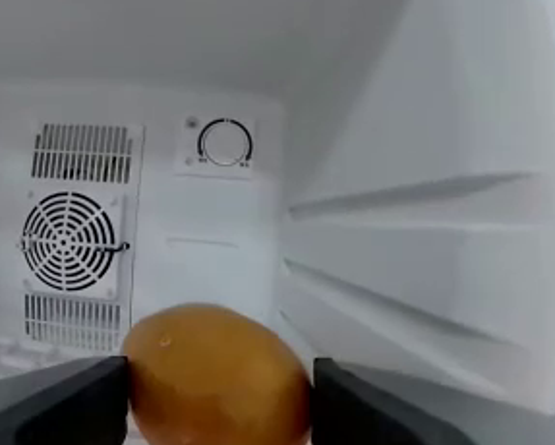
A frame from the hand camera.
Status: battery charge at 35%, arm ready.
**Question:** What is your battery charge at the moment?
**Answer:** 35%

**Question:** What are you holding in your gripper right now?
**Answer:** I'm holding a rounded, shiny orange-brown object between my dark fingers.

**Question:** i need the depth for the fruit at pixel column 217, row 399
Give it in mm. Just the number.
**Answer:** 85

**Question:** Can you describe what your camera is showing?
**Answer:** The picture shows a white interior like a fridge's, with ridged side walls, a round vent grille and a dial on the back wall, and a rounded orange object between two dark gripper fingers in front.

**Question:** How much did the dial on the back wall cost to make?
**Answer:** I can't tell what the dial cost from a picture.

**Question:** Estimate depth: the point at column 304, row 343. Give it in mm. Just the number.
**Answer:** 181

